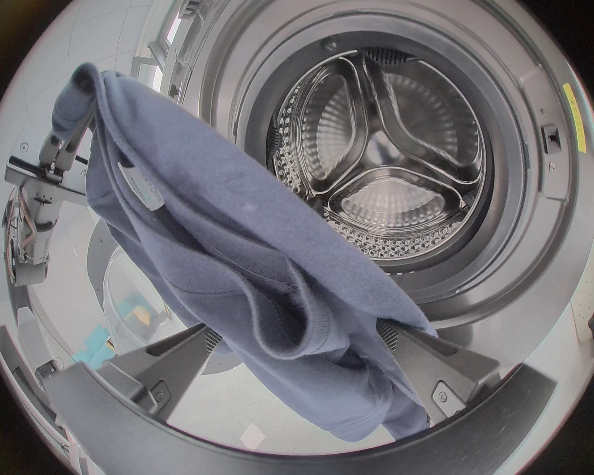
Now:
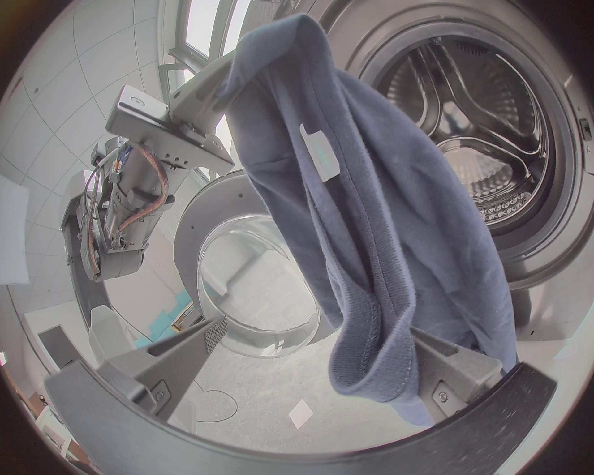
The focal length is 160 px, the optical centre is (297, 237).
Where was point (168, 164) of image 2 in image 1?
moved
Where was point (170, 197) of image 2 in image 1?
[51, 222]
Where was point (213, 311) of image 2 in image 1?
[121, 330]
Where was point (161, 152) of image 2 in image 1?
moved
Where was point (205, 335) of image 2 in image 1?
on the gripper
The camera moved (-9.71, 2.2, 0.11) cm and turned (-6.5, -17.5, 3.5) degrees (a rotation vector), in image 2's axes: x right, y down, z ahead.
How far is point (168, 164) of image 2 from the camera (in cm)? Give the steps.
Match in image 1: it moved, so can't triangulate
Depth by eye ~ 8.4 cm
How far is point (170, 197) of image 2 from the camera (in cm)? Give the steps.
Match in image 1: (51, 222)
Lens distortion: too large to triangulate
Depth by eye ~ 10.0 cm
